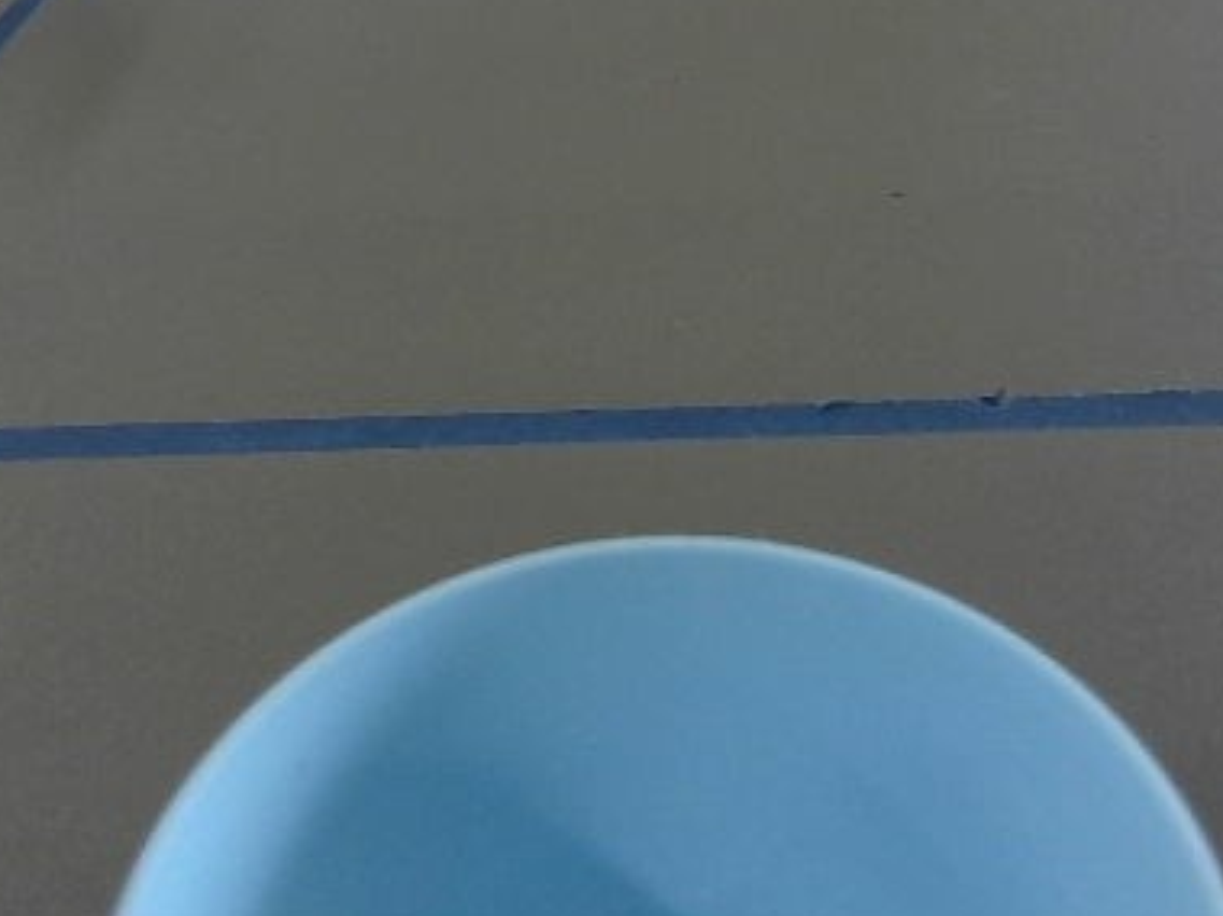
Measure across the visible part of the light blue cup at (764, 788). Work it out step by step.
Real span ≈ 8.7 cm
Edges: (185, 788), (1172, 788)
Span in the image = 1172 − 185 = 987 px
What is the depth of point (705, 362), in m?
0.302
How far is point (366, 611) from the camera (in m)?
0.250
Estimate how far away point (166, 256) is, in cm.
34.8
